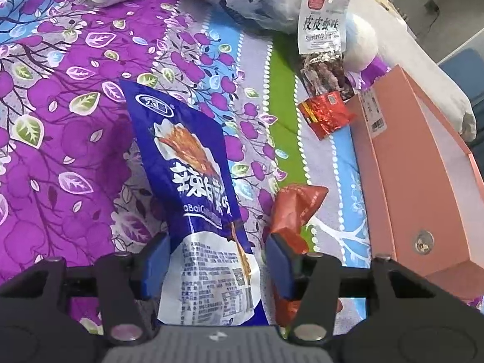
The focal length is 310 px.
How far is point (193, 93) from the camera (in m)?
0.282
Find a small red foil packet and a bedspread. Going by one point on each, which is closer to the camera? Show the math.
Small red foil packet: pixel (326, 112), depth ≈ 38.2 cm
Bedspread: pixel (12, 139), depth ≈ 16.4 cm
Compare the depths: 16.4 < 38.2
Answer: bedspread
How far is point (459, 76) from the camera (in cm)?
148.8
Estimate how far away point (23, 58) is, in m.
0.185
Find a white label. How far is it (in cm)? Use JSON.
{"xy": [324, 43], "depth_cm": 41.6}
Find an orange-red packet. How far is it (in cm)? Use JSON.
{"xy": [297, 208], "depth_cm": 24.8}
